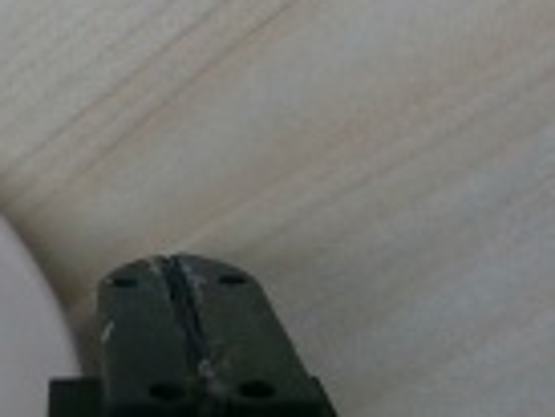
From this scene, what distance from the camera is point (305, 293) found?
4.73 inches

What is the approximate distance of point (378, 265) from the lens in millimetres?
120

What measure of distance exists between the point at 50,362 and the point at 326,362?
3.9 cm

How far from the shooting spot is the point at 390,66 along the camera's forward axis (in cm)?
11.5

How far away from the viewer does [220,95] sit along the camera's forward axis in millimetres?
114

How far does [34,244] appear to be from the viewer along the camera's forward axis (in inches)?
4.54

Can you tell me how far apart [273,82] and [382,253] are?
0.027 m

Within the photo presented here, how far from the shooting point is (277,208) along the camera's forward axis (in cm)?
11.8

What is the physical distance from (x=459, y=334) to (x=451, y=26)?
4.0 cm

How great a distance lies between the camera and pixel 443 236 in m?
0.120

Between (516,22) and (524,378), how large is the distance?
1.83 inches

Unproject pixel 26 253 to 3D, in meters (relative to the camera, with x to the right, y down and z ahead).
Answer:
(-0.034, 0.006, 0.115)

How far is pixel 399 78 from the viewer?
0.116 m

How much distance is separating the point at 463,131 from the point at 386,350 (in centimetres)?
3.0

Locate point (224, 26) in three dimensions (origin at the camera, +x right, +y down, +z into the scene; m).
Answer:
(-0.007, -0.023, 0.113)

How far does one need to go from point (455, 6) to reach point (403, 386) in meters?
0.050

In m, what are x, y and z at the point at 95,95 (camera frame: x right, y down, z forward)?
(-0.024, -0.015, 0.113)

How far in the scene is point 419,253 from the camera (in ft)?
0.395
